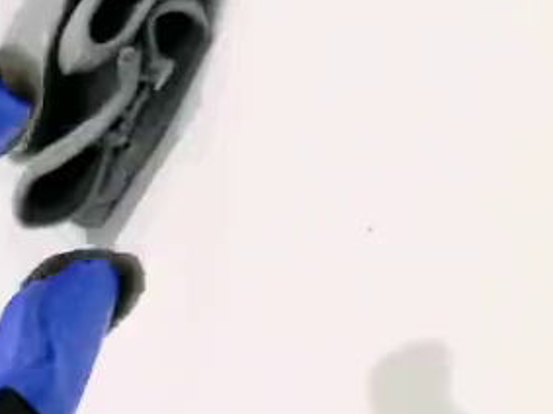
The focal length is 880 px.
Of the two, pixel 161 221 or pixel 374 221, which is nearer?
pixel 374 221

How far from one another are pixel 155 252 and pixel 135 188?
0.039 metres

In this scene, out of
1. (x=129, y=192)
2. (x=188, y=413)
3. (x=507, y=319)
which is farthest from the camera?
(x=129, y=192)

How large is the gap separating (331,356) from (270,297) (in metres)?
0.028

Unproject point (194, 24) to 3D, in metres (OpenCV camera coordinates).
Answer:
(-0.027, -0.060, 0.285)

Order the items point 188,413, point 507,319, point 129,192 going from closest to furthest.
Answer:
point 507,319 < point 188,413 < point 129,192

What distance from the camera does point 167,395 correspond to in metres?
0.233

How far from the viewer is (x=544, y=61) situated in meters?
0.161

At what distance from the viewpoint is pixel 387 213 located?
0.600 ft

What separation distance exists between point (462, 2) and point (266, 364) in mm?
88

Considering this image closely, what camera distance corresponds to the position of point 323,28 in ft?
0.740

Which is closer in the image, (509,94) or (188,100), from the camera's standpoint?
(509,94)

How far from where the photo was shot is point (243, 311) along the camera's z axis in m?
0.216

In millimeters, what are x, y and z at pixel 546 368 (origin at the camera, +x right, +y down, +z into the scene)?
(41, 25, 142)

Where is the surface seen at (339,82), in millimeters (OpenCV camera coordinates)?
(15, -30, 212)

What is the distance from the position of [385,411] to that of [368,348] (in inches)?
0.53

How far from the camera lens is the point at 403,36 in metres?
0.197

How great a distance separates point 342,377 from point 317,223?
0.125 feet

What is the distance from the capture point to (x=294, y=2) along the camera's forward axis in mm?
242

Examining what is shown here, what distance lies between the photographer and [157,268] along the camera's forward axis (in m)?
0.262

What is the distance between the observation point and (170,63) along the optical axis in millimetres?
286
